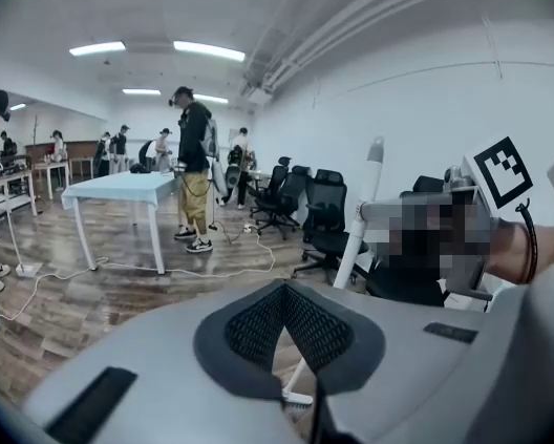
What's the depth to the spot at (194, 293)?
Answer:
Around 1141 millimetres
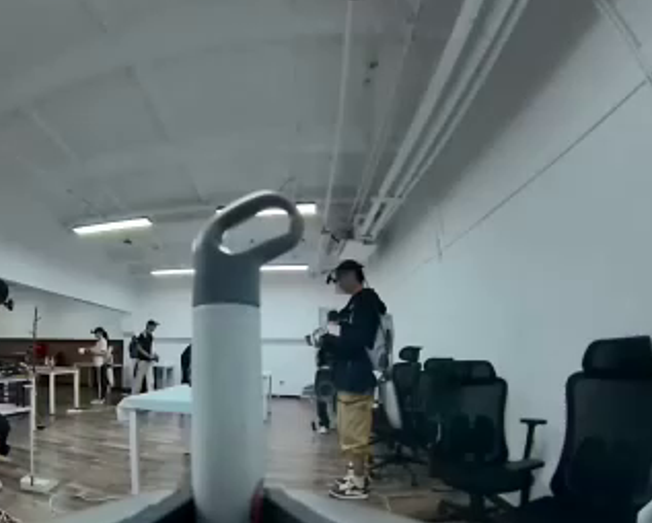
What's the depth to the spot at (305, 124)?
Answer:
Around 3633 millimetres
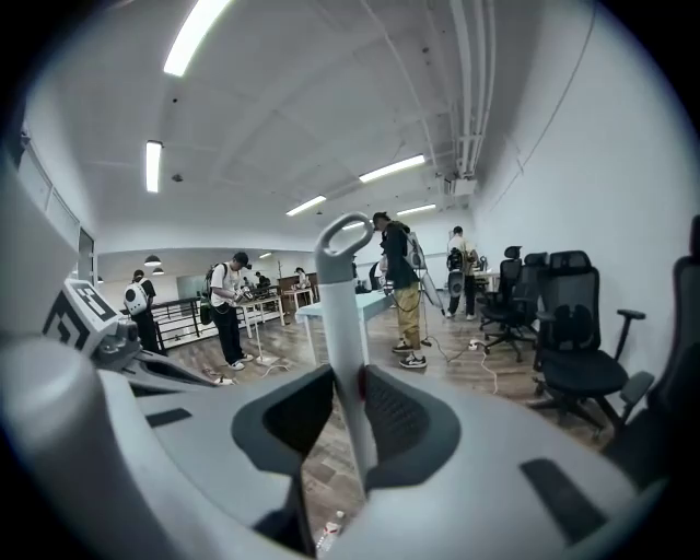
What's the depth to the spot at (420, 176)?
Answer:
Around 3762 millimetres
